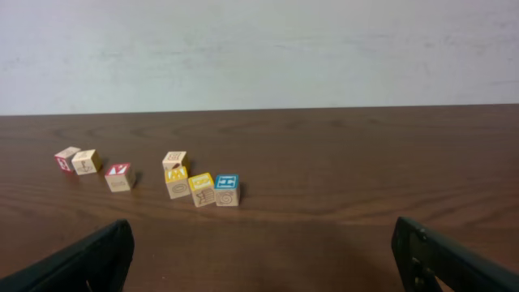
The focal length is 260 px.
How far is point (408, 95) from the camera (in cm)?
55.8
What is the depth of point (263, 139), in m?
0.492
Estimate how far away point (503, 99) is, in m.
0.545
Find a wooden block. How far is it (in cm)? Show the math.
Pixel: (228, 181)
Opposite edges: (227, 174), (227, 205)
Span in pixels = 205 - 174 = 31 px
True span ≈ 4.0 cm
Distance = focal length · true span / span in pixels = 260 · 4.0 / 31 = 33.5 cm
